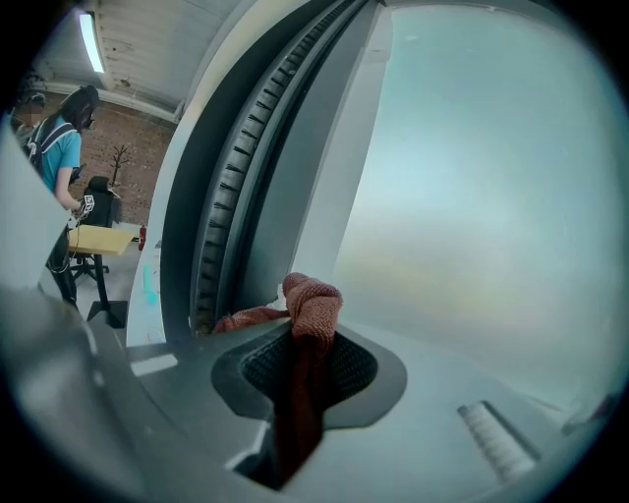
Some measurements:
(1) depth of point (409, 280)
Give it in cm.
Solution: 9.5cm
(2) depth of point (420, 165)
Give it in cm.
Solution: 9.2cm
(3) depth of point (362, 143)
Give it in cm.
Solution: 12.0cm
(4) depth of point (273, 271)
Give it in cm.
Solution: 14.0cm
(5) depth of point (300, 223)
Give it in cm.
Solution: 14.8cm
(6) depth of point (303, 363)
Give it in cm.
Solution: 7.9cm
